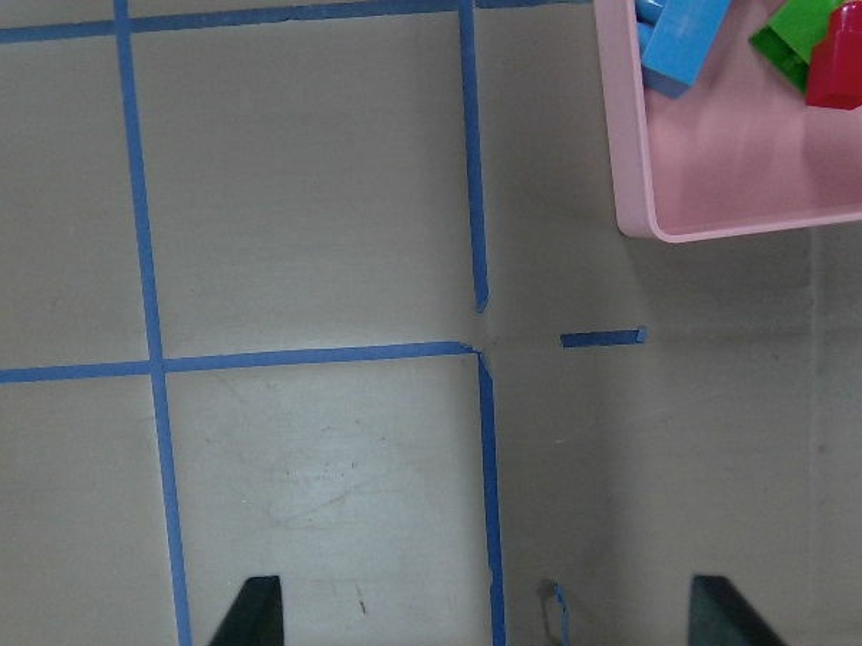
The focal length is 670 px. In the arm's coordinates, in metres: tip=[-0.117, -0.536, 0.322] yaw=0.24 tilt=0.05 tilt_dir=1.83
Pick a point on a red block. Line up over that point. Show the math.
Red block: at (848, 61)
Spot straight below the gripper: (460, 398)
Error right in the picture ≈ 0.235 m
Error up in the picture ≈ 0.211 m
Picture right, in the arm's axes = (cos(yaw), sin(yaw)) = (cos(0.24), sin(0.24)) = (0.971, 0.238)
Picture up, in the arm's axes = (-sin(yaw), cos(yaw)) = (-0.238, 0.971)
Move = error right · picture right + error up · picture up = 0.235 · (0.971, 0.238) + 0.211 · (-0.238, 0.971) = (0.178, 0.261) m
Goal = tip + move = (-0.117, -0.536) + (0.178, 0.261) = (0.061, -0.275) m
Length of the move = √(0.178² + 0.261²) = 0.316 m
Already lined up (within 0.02 m)? 0.316 ≥ 0.02, so no
